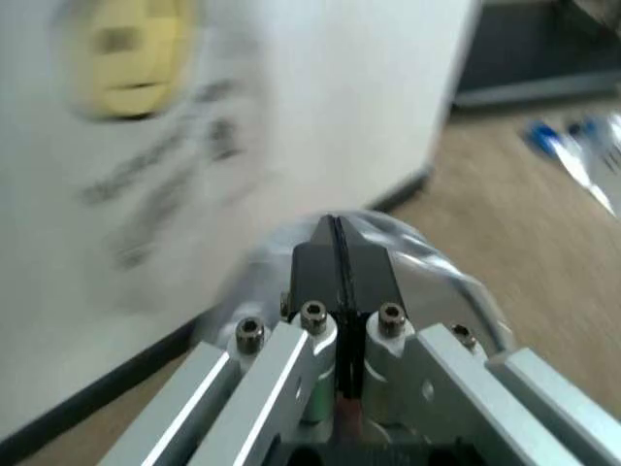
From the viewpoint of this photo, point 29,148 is 26.8 cm away.
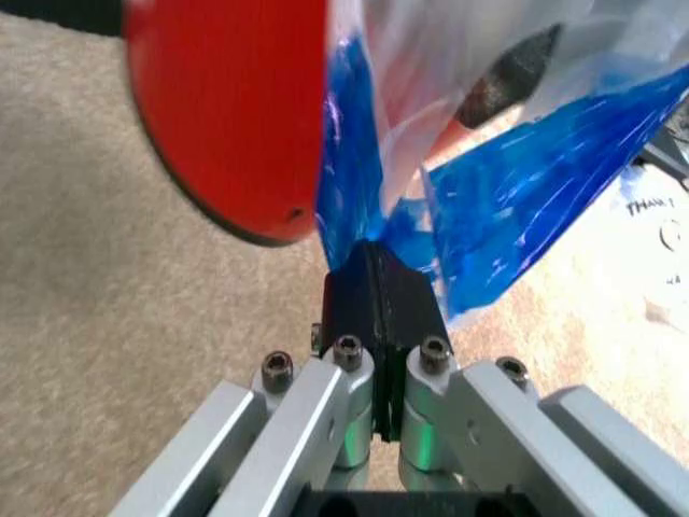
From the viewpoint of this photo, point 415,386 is 9.1 cm away.
